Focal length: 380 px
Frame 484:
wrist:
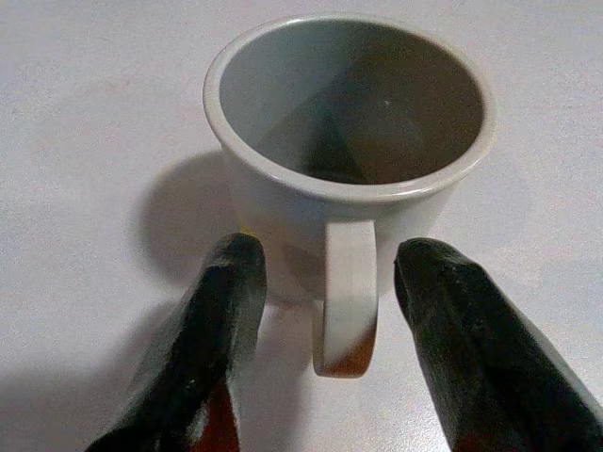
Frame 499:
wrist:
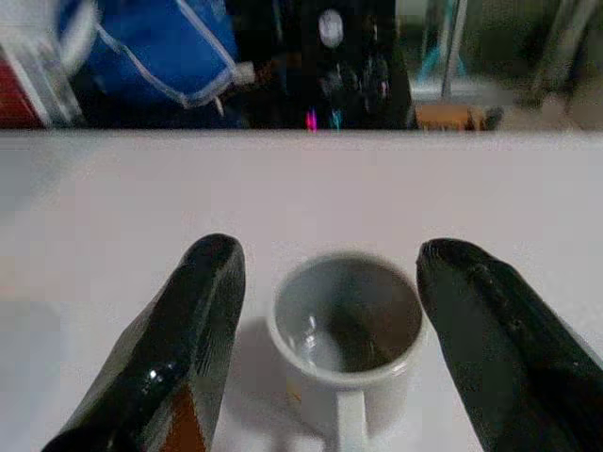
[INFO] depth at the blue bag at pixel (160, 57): 58.5 cm.
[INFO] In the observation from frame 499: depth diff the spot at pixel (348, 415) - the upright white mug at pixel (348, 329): -9.5 cm.
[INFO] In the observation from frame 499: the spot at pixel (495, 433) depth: 6.8 cm.
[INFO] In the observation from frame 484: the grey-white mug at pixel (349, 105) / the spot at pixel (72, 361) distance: 13.9 cm.
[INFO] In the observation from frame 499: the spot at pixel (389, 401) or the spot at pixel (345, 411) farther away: The spot at pixel (389, 401).
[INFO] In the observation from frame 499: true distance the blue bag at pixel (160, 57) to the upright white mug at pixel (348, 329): 52.3 cm.
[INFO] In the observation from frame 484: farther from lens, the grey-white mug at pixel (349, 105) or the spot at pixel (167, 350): The grey-white mug at pixel (349, 105).
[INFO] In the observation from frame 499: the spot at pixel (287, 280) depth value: 22.1 cm.
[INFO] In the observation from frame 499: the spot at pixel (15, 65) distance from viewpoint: 56.5 cm.
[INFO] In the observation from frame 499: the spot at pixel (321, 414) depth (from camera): 20.2 cm.
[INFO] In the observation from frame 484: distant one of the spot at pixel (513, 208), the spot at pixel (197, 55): The spot at pixel (197, 55).
